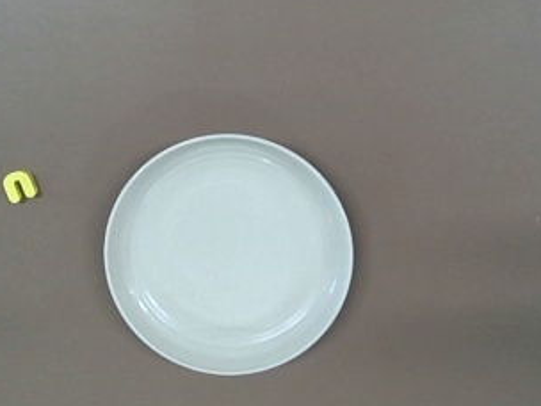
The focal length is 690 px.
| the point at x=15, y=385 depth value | 60cm. |
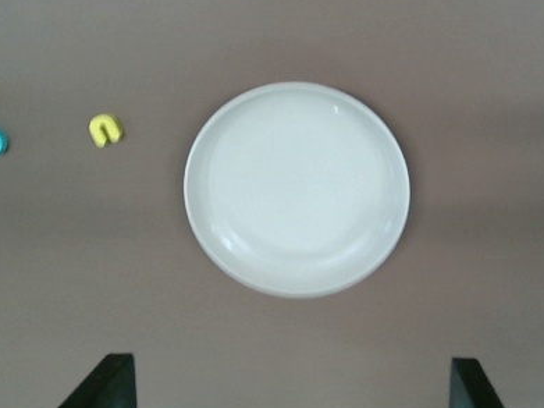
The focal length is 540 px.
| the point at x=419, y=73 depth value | 44cm. |
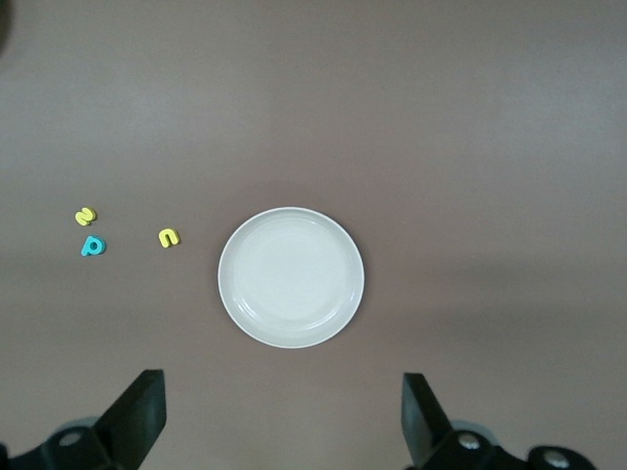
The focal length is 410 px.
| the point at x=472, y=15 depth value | 51cm. |
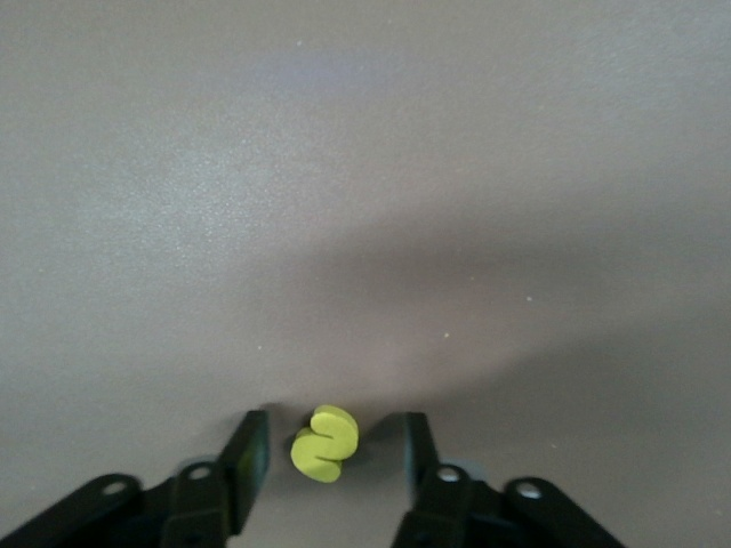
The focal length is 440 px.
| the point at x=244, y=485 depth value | 13cm. |
